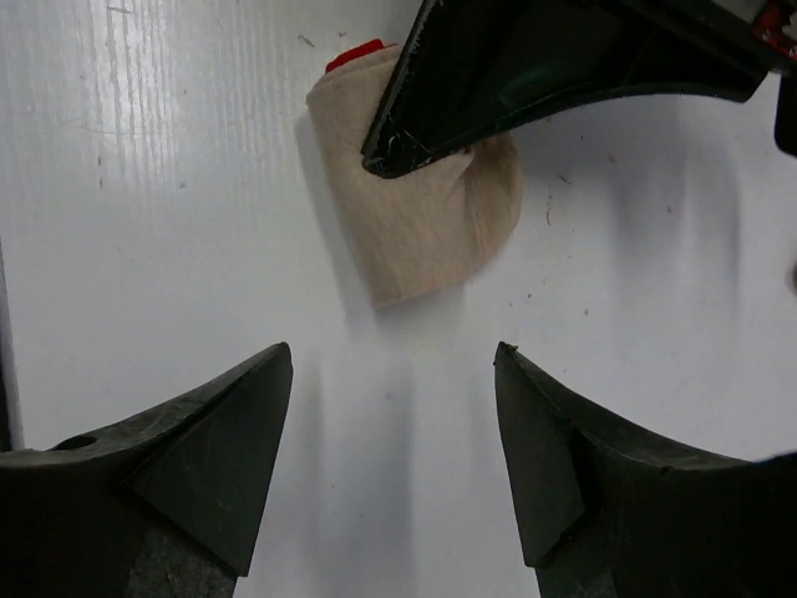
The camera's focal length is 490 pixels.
Prompt: Measured only along the gripper's pointing direction, how far away from the fingertips is the tan sock at <421, 229>?
[1] 49 mm [2] 23 mm
Response: [1] 49 mm

Prompt: Sideways adjustment for the tan sock at <421, 229>?
Response: right: 9 mm

